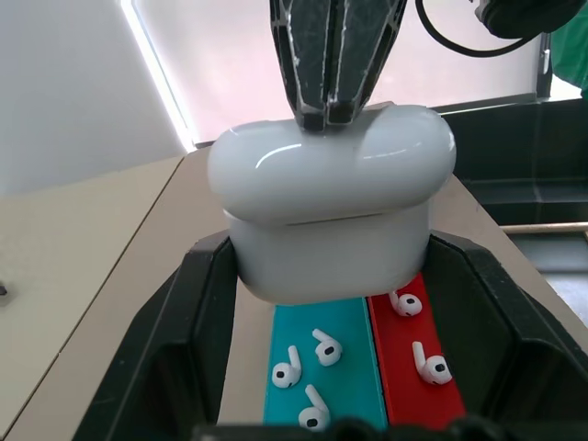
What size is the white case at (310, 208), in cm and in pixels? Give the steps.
Actual size: about 4.7 cm
Opposite edges: (229, 220), (437, 191)
Size in the image = sqrt((437 - 229)^2 + (220 - 191)^2) = 210 px
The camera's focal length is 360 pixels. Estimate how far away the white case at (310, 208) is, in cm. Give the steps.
Distance = focal length * actual size / size in the image = 360 * 4.7 / 210 = 8.1 cm
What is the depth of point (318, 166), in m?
0.069
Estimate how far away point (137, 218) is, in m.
0.486
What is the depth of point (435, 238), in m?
0.091
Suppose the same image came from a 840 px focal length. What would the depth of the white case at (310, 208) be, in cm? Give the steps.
Distance = focal length * actual size / size in the image = 840 * 4.7 / 210 = 18.8 cm
